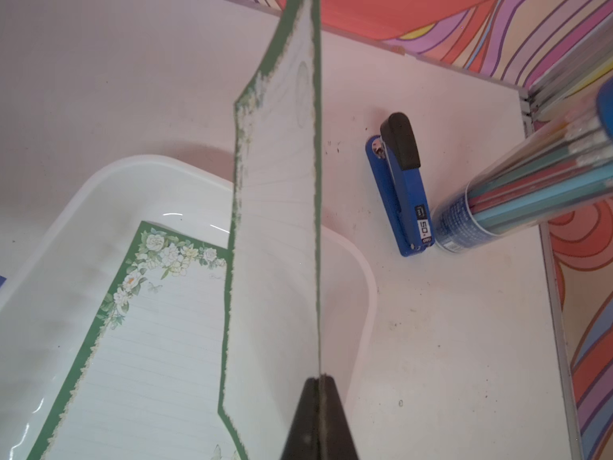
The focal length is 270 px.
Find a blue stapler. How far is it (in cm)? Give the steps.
Location: (404, 187)
Edges: (383, 121), (422, 251)
Size in pixels = √((422 − 383)² + (251 − 121)²) = 136 px
Physical size ≈ 15.3 cm
Distance = focal length × physical size ÷ size in pixels = 270 × 15.3 ÷ 136 = 30.4 cm
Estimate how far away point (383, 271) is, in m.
0.319
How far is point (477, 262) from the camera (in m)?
0.353
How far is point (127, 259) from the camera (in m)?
0.261
